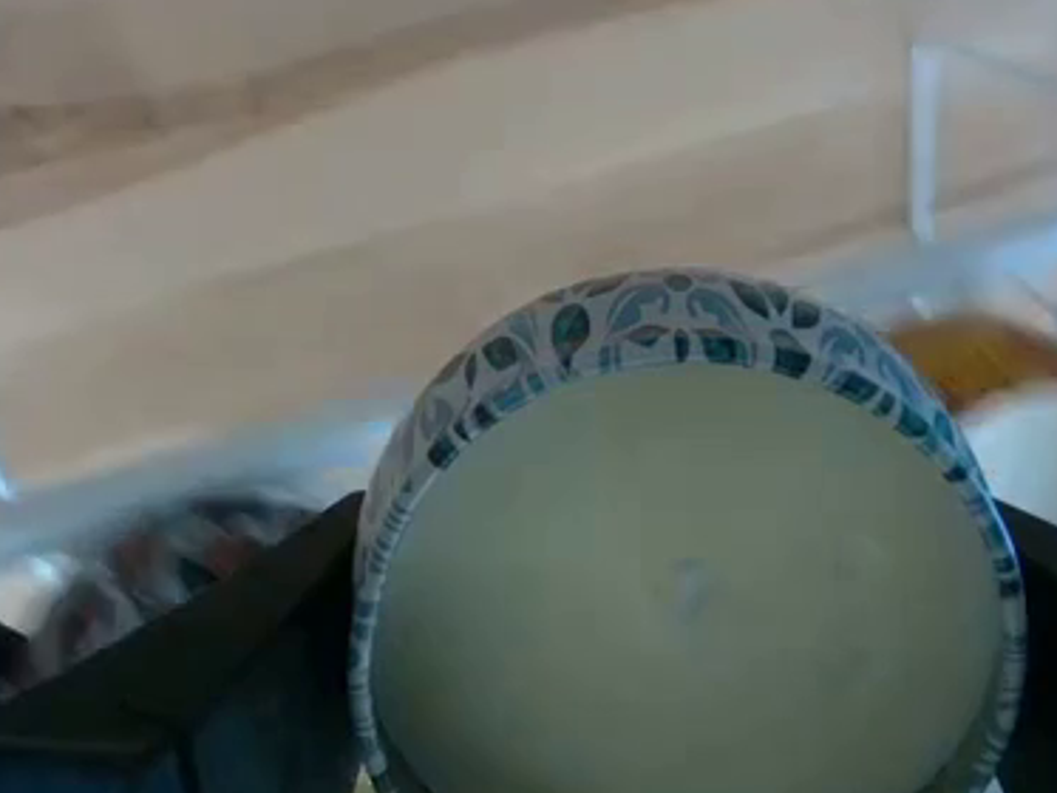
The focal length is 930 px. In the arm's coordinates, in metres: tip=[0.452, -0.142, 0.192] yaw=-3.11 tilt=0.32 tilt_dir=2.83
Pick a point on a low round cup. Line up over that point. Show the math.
Low round cup: pixel (687, 573)
Spot straight below the gripper: (680, 544)
Error right in the picture ≈ -0.005 m
Error up in the picture ≈ 0.007 m (measured in the arm's xy plane; from this camera angle, the point appears below the landing spot)
Picture right, in the arm's axes = (cos(yaw), sin(yaw)) = (cos(-3.11), sin(-3.11)) = (-1.000, -0.032)
Picture up, in the arm's axes = (-sin(yaw), cos(yaw)) = (0.032, -1.000)
Move = error right × picture right + error up × picture up = -0.005 × (-1.000, -0.032) + 0.007 × (0.032, -1.000) = (0.005, -0.007) m
Goal = tip + move = (0.452, -0.142) + (0.005, -0.007) = (0.457, -0.149) m
Length of the move = √(0.005² + (-0.007)²) = 0.009 m
Lined up before the move (within 0.02 m)? 0.009 < 0.02, so yes
